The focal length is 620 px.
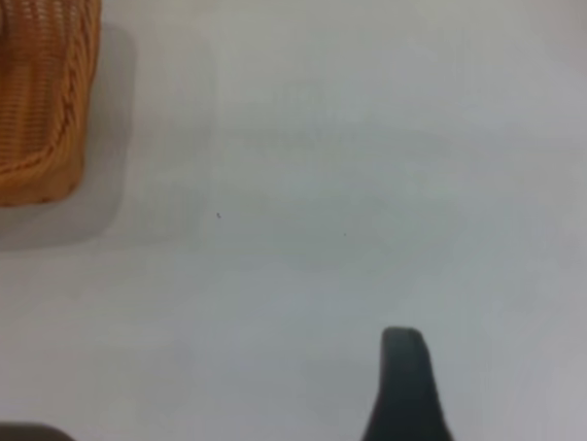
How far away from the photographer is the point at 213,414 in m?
0.403

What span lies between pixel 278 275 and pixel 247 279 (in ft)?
0.072

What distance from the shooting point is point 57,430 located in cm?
39.7

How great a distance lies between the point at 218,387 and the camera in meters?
0.410

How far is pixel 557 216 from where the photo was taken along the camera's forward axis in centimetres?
47.0

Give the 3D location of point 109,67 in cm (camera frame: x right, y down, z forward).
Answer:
(-15.0, -12.5, 51.6)

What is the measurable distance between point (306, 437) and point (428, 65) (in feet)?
1.032

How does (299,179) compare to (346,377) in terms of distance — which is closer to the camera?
(346,377)

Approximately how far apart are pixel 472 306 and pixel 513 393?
2.43 inches

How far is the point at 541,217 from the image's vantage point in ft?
1.539

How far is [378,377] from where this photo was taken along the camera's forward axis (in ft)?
1.364

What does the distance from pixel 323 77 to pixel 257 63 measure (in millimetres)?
56

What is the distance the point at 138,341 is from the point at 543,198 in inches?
12.33

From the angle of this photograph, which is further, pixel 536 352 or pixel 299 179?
pixel 299 179

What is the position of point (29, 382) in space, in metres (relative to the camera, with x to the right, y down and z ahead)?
(-0.169, 0.104, 0.408)

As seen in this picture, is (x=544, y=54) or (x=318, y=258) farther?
(x=544, y=54)

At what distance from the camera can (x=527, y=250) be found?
45.7 cm

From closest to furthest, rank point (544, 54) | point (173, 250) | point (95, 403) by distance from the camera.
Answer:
point (95, 403) → point (173, 250) → point (544, 54)

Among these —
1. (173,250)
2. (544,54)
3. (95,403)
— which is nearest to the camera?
(95,403)

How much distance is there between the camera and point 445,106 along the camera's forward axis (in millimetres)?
509

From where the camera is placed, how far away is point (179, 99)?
0.505 meters

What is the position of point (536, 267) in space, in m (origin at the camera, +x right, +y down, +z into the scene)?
(0.174, 0.034, 0.452)

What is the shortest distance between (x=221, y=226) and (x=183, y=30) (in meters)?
0.187
